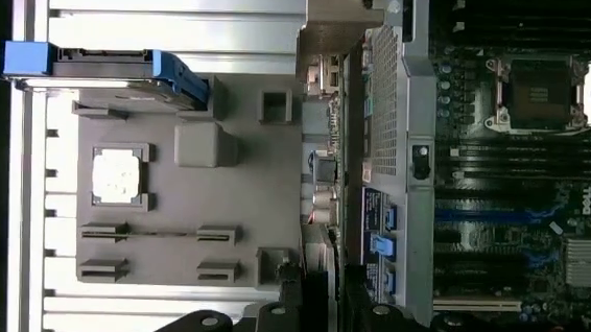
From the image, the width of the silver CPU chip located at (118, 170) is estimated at 5 centimeters.
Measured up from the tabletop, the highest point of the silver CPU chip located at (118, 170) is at 2 centimeters.
